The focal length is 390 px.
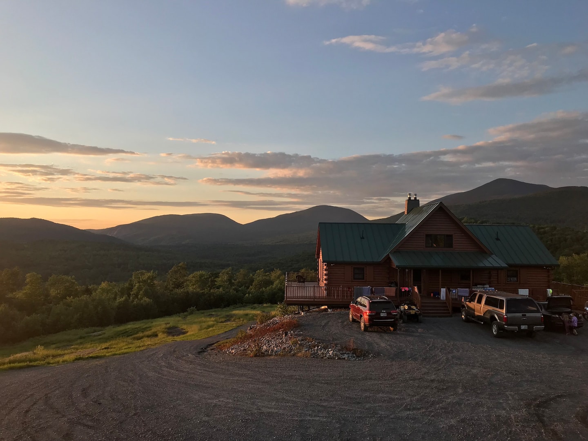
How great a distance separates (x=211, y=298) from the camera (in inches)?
2517

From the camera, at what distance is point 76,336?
43.4m

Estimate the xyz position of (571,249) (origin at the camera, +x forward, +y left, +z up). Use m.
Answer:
(61.28, -43.97, -4.56)

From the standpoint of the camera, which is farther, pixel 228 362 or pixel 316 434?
pixel 228 362

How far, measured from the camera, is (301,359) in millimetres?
15984

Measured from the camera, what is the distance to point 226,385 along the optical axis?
42.0 feet

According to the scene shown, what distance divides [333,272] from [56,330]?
40.9m

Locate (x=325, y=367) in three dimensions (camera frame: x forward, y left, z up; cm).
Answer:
(1456, -119, -554)

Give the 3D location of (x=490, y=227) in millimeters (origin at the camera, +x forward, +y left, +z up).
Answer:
(32062, -16268, -592)

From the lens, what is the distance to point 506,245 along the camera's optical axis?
30.4 m

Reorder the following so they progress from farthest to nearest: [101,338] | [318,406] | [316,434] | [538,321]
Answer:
[101,338], [538,321], [318,406], [316,434]

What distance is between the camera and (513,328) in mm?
18375

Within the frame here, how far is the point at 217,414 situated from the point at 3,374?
15.6 meters

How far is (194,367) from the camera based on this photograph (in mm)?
16422

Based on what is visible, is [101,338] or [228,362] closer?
[228,362]

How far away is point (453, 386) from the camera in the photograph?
11930mm

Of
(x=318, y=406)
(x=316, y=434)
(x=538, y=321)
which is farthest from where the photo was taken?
(x=538, y=321)

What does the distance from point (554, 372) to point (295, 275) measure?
25268 mm

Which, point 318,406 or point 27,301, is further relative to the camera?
point 27,301

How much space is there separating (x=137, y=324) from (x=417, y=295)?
117 ft

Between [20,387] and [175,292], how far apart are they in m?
51.3

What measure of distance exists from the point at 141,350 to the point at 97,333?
886 inches

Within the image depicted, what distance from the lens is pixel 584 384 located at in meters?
12.3
